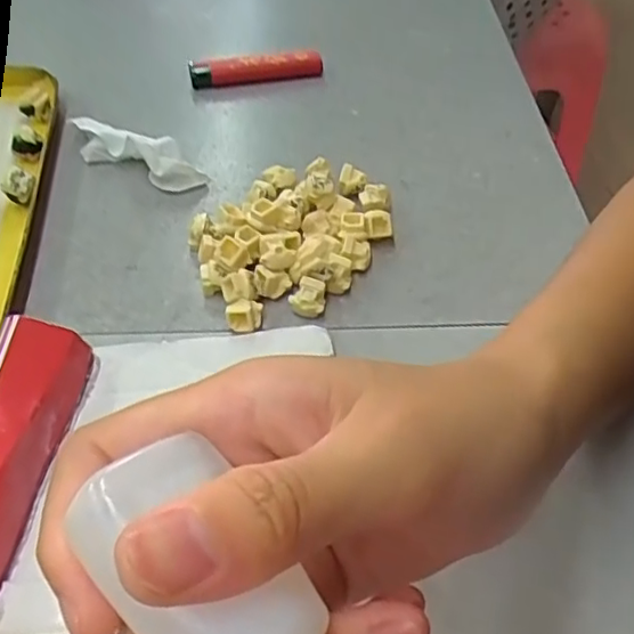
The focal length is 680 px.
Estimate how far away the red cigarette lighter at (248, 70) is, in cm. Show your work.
Edges: (189, 76), (322, 62)
Real size ≈ 8.0 cm
Size in pixels = √((322 - 189)² + (76 - 62)²) = 134 px
Depth = focal length · real size / size in pixels = 680 · 8.0 / 134 = 40.6 cm
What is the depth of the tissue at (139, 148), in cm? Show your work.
Edges: (76, 128), (207, 176)
Real size ≈ 7.1 cm
Size in pixels = √((207 - 76)² + (176 - 128)²) = 140 px
Depth = focal length · real size / size in pixels = 680 · 7.1 / 140 = 34.5 cm
